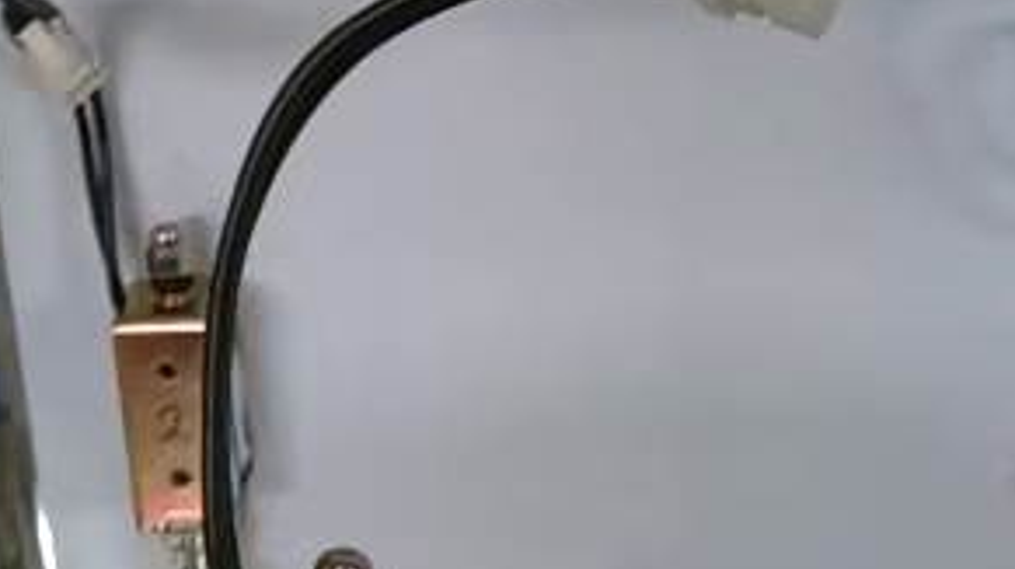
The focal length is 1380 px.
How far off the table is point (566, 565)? 0 centimeters.
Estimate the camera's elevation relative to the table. 18 centimeters.
